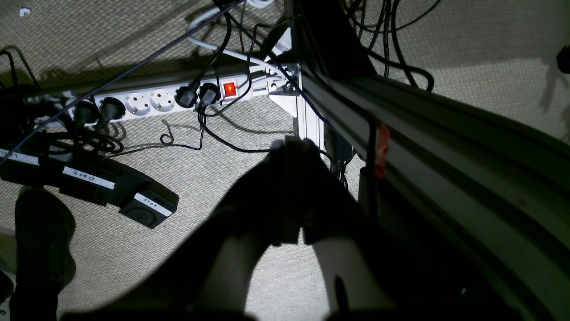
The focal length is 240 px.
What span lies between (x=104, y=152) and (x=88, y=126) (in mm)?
70

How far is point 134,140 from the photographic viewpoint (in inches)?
21.94

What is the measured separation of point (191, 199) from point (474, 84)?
2.779 feet

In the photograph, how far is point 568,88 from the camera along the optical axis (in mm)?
723

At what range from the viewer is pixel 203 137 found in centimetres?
57.9

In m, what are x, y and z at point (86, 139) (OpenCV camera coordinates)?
(-0.447, -0.053, 0.526)

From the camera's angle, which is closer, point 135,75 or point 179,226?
point 135,75

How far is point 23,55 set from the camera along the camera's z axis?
1.515ft

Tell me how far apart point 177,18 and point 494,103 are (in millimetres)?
868

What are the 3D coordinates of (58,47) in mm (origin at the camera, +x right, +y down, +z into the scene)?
(-454, -227, 466)

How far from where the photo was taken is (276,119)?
587 millimetres

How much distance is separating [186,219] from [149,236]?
12.7 cm

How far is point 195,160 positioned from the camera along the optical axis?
23.87 inches

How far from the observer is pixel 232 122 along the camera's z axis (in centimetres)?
57.2

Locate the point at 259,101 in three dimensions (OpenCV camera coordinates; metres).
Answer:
(-0.070, -0.141, 0.558)

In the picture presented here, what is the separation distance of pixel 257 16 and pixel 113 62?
0.311m

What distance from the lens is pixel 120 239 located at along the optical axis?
0.699m

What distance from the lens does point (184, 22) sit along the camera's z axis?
477 millimetres

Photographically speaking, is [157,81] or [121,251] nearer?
[157,81]

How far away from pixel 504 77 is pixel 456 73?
16.0 centimetres
